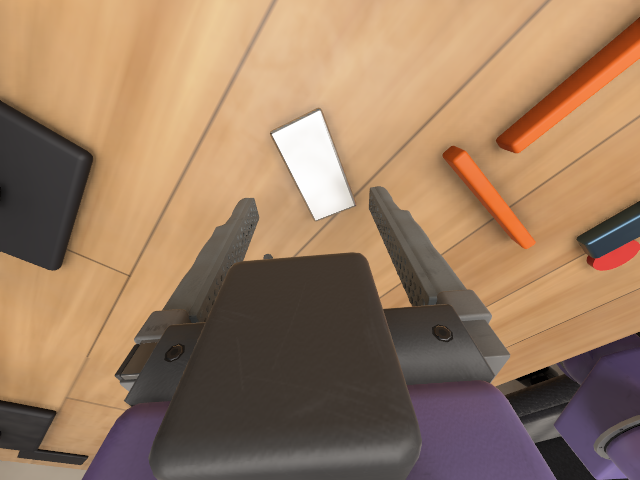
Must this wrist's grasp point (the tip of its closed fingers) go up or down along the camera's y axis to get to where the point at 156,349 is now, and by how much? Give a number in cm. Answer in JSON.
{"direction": "down", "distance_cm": 5.5}

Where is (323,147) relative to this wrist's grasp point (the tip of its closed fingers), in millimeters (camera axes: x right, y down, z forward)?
(8, -48, 20)

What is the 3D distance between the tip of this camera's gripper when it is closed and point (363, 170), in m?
0.068

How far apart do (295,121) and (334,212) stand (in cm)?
8.5

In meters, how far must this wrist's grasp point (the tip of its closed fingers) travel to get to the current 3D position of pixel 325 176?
0.046

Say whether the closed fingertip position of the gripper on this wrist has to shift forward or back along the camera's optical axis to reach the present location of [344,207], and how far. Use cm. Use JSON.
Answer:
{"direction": "forward", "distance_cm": 5.2}

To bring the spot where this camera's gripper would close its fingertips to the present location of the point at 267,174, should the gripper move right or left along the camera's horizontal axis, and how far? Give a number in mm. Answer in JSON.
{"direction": "left", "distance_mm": 41}

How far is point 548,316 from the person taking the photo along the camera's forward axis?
0.336m

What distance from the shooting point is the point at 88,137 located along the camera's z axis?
0.600ft

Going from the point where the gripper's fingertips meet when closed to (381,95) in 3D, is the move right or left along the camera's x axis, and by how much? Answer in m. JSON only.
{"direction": "right", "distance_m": 0.051}

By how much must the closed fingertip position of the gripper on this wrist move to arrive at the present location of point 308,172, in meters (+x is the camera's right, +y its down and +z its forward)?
(-0.005, -0.031, 0.032)

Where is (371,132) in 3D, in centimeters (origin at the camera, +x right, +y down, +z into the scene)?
(4.2, -8.7, 18.7)

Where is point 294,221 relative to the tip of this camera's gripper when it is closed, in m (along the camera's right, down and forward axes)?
(-0.021, 0.008, 0.066)

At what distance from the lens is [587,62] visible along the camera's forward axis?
0.531ft

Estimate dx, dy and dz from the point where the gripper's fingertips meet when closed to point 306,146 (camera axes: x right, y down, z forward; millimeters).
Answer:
(-6, -49, 19)

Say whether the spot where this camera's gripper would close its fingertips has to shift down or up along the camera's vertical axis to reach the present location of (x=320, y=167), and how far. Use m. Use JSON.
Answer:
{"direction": "up", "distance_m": 0.035}

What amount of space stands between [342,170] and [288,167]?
4.6cm

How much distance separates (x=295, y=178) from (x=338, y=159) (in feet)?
0.132

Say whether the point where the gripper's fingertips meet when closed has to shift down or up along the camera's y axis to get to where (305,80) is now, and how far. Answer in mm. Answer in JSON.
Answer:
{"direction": "up", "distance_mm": 88}

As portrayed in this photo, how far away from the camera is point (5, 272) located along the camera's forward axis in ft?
0.851
